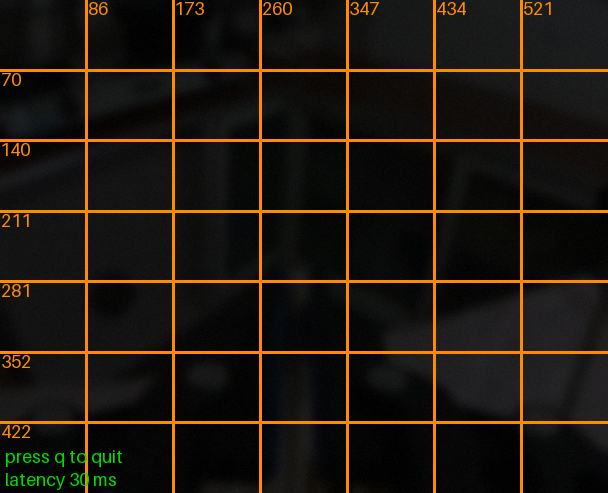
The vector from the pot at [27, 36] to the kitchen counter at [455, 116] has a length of 109 cm.
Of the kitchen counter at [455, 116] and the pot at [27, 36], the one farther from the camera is the kitchen counter.
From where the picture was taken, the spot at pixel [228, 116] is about 121 cm away.
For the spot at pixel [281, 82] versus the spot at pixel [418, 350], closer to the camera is the spot at pixel [418, 350].
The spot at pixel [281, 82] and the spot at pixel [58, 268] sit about 82 cm from each other.
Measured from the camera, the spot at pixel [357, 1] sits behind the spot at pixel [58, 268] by 69 cm.
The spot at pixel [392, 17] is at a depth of 167 cm.
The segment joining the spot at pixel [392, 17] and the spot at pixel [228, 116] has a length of 87 cm.
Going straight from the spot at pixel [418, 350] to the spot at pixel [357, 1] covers 158 cm.
